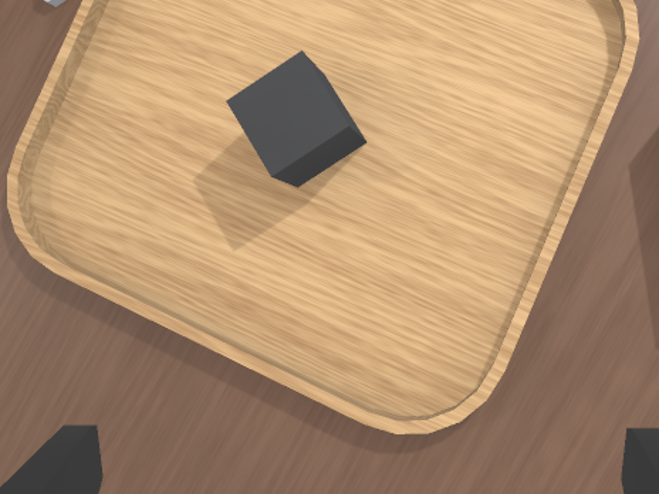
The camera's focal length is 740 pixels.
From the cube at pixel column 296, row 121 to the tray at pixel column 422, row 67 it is 0.08m.
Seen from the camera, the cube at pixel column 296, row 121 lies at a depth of 0.37m.
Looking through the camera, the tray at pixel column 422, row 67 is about 0.40m away.
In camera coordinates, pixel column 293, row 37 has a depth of 0.42m.
